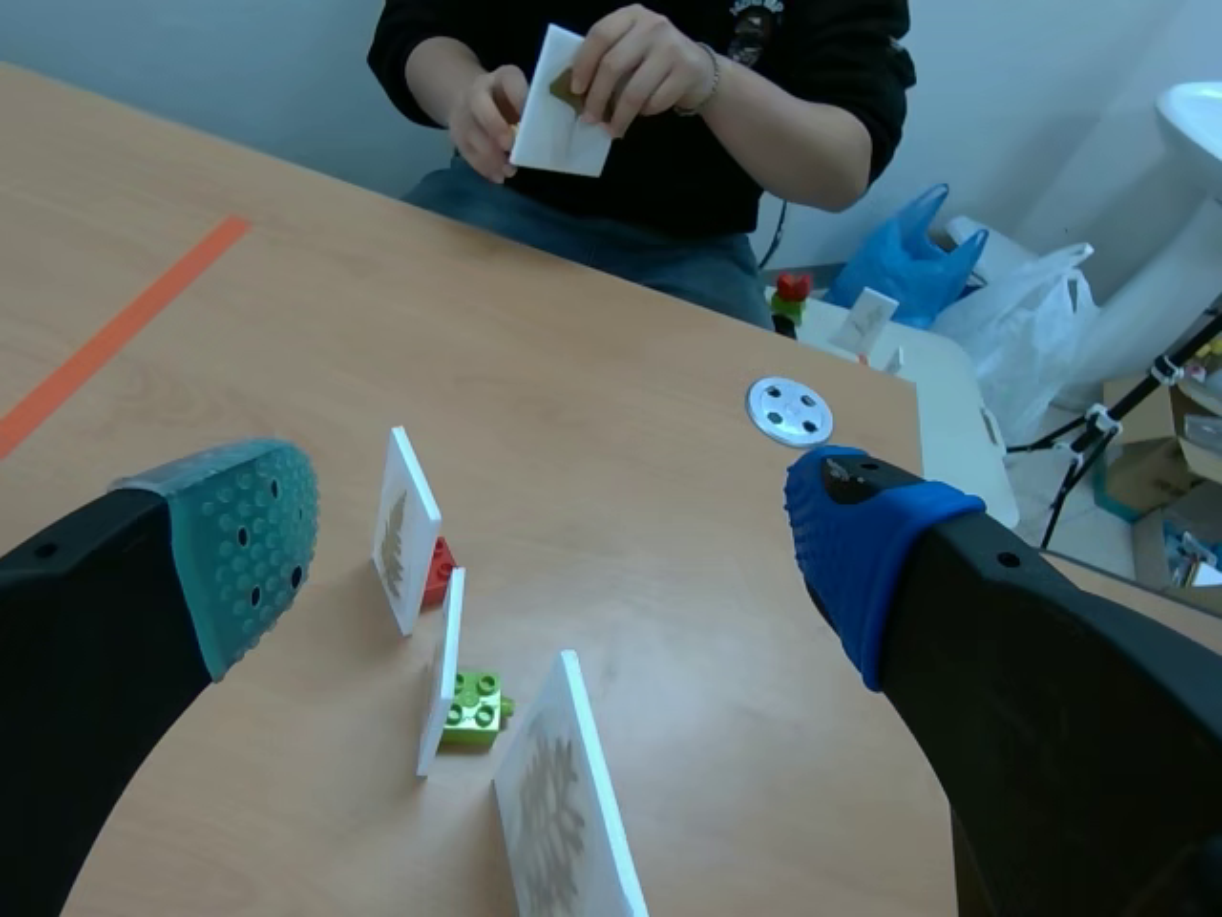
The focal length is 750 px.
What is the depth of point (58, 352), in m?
0.478
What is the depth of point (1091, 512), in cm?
207.4
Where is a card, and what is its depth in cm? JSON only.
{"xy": [566, 841], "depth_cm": 27.6}
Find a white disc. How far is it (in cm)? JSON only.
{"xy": [791, 415], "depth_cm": 63.5}
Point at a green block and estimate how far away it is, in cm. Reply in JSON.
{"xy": [478, 717], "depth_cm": 38.2}
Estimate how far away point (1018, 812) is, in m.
0.079
